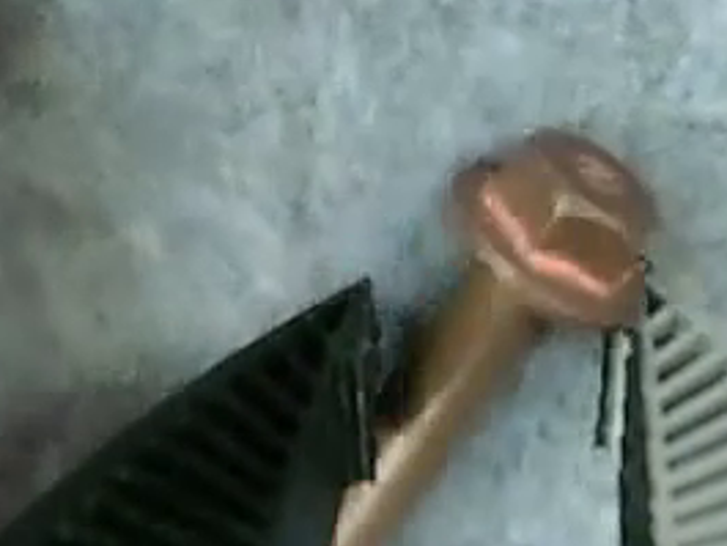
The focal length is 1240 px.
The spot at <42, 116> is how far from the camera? 4.5 inches
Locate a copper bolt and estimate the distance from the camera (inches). <519, 292>, 4.4 inches
